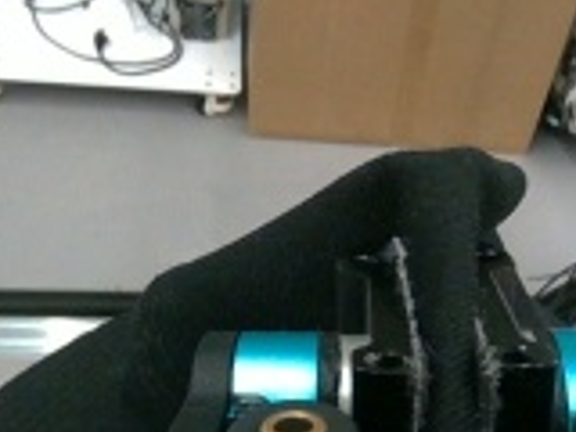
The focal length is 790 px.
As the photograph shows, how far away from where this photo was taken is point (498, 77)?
1.92 meters

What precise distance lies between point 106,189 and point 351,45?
0.65 metres

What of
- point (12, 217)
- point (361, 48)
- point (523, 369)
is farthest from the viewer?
point (361, 48)

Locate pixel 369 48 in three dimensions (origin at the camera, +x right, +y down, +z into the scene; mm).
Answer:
(193, -390, 1856)

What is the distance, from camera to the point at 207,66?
2063mm

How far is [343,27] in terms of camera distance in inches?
71.72

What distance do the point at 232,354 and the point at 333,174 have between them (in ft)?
5.93

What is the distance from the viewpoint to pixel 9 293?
4.791ft

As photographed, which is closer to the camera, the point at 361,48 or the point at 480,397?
the point at 480,397

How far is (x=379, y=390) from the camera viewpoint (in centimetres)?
8.1

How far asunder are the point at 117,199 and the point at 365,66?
2.155ft

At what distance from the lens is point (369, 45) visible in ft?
6.08

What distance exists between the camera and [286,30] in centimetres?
182.3

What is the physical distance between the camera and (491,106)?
1.97 meters

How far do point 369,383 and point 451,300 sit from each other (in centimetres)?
1.7

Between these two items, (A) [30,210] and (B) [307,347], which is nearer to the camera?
(B) [307,347]

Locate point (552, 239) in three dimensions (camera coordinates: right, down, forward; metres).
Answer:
(0.617, 0.054, 1.788)

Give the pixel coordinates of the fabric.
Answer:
(448,365)
